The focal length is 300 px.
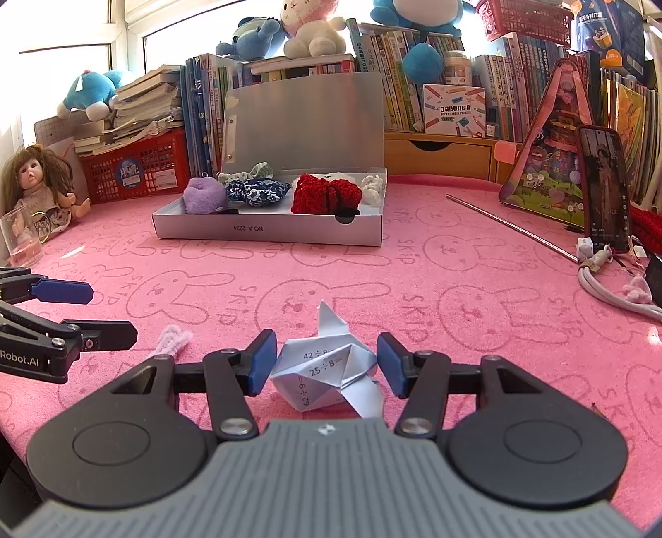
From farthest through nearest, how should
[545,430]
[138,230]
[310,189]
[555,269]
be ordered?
[138,230] → [310,189] → [555,269] → [545,430]

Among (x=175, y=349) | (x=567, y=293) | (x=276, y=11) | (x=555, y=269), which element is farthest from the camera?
(x=276, y=11)

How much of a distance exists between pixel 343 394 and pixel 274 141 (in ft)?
1.715

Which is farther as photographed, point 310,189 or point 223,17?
point 223,17

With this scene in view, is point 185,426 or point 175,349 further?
point 175,349

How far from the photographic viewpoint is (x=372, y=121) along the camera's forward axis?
493 mm

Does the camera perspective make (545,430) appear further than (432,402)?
No

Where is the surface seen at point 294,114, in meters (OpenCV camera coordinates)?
(-0.062, -0.277, 0.528)

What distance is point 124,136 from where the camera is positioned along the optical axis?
1.850ft

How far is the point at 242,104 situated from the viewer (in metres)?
0.541

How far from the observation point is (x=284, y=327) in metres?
0.218

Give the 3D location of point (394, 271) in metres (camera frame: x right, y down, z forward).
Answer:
(0.061, 0.007, 0.277)

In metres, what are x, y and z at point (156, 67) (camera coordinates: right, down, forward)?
(-0.547, -0.624, 0.725)

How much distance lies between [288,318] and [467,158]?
46.0 cm

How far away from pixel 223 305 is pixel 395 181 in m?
0.412

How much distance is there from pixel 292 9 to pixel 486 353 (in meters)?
0.724

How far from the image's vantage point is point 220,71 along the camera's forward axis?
1.721 feet

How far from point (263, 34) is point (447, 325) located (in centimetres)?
63.3

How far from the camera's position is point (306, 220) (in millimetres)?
319

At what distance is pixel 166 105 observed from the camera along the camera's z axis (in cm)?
52.1

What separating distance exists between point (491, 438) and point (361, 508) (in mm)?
30

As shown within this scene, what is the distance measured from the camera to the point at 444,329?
204 mm

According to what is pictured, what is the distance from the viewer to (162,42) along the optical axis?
0.682m
